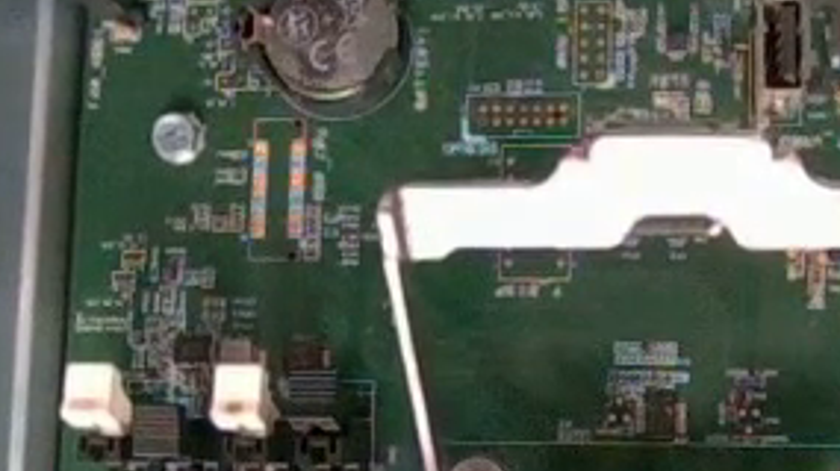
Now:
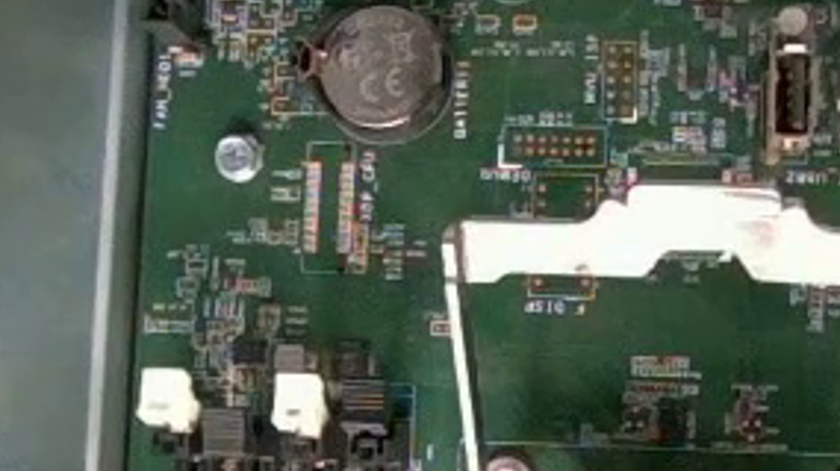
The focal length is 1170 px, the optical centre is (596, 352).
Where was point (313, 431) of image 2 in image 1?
[258, 429]
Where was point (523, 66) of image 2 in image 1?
[487, 31]
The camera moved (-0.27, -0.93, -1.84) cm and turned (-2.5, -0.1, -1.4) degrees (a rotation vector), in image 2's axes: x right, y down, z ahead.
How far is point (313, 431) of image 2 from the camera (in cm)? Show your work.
Same point in image 1: (258, 429)
Lens distortion: small
Corrected for the turn = (258, 429) rotated by (2.5, 0.1, 1.4) degrees = (260, 370)
Disparity in y = 370 - 431 = -61 px
Pixels from centre = 370 - 352 = 18 px
Depth = (focal length * move down - pixels from centre * move ahead) / disparity = (1170 * (-0.93) - 18 * (-1.84)) / (-61) = (-1088.1 - (-33.12)) / (-61) = -1054.98 / (-61) = 17.3 cm
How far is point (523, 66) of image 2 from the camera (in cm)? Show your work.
Same point in image 1: (487, 31)
Lens distortion: small
Corrected for the turn = (487, 31) rotated by (2.5, 0.1, 1.4) degrees = (496, -27)
Disparity in y = -27 - 66 = -93 px
Pixels from centre = -27 - 352 = -379 px
Depth = (focal length * move down - pixels from centre * move ahead) / disparity = (1170 * (-0.93) - (-379) * (-1.84)) / (-93) = (-1088.1 - 697.36) / (-93) = -1785.46 / (-93) = 19.2 cm
